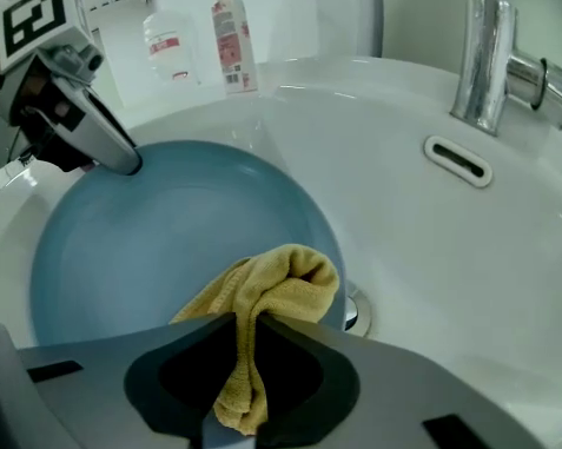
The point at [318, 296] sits 0.113 m from the camera.
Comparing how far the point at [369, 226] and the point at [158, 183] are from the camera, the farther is the point at [369, 226].
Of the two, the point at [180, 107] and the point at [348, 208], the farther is the point at [180, 107].
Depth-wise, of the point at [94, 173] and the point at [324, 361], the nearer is the point at [324, 361].
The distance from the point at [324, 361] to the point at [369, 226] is 0.139 m.
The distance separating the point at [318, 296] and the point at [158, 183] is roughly 0.161 m.
